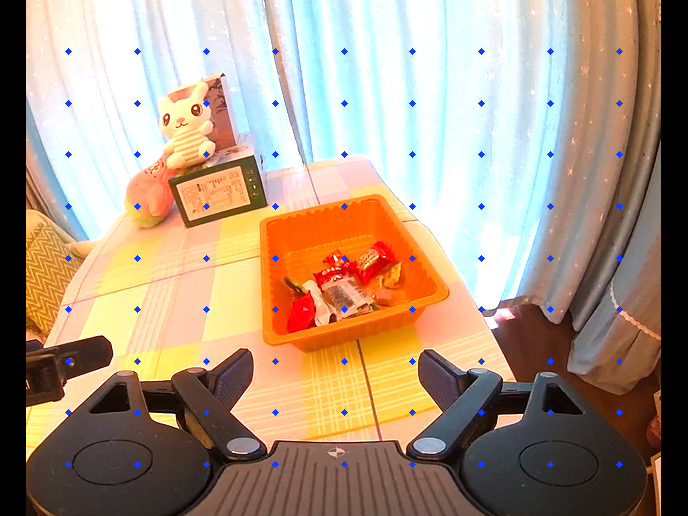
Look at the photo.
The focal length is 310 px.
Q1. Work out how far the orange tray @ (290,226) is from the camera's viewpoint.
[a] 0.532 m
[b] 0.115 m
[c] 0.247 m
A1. a

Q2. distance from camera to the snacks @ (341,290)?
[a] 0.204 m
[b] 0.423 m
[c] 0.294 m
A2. b

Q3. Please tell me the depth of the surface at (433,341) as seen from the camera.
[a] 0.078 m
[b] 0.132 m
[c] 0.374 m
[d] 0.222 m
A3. c

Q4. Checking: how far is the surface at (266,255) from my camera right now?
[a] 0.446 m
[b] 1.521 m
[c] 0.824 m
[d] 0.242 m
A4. a

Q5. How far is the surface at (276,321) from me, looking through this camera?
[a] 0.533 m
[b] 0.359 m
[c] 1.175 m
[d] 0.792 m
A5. b

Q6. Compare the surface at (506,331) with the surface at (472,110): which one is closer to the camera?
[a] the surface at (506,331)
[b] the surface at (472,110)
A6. b

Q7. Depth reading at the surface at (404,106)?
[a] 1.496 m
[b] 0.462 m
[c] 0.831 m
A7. c

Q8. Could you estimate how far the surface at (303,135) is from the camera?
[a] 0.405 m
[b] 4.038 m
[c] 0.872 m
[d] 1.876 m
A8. c

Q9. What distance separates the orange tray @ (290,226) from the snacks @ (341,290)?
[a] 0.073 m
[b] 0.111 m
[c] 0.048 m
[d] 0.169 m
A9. d

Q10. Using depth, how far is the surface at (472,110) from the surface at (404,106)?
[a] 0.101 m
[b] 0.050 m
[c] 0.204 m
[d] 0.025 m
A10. c

